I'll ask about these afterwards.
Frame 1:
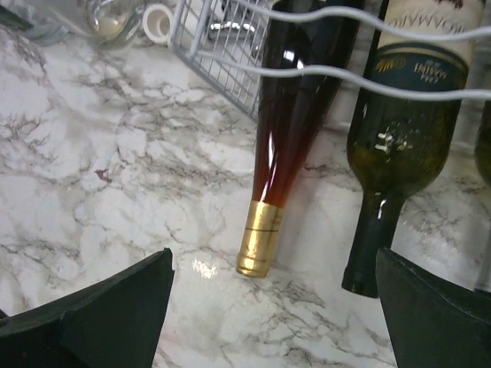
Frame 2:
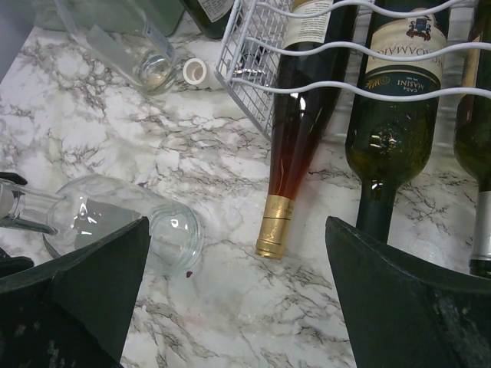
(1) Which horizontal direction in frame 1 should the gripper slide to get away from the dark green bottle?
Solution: left
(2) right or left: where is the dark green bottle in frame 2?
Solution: right
